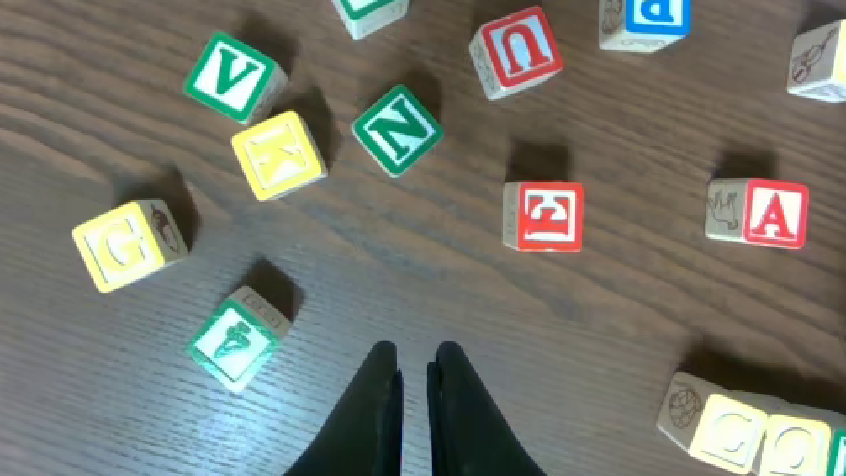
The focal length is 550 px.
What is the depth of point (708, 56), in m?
0.275
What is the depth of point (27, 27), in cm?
25.6
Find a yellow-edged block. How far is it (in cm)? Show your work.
Location: (274, 147)
Opposite edges: (263, 123), (294, 191)
Apparent size = √((294 - 263)² + (191 - 123)²) = 75 px
Physical size ≈ 3.1 cm
Distance from the camera = focal length · physical size / apparent size = 550 · 3.1 / 75 = 22.7 cm
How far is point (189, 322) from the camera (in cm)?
25.7
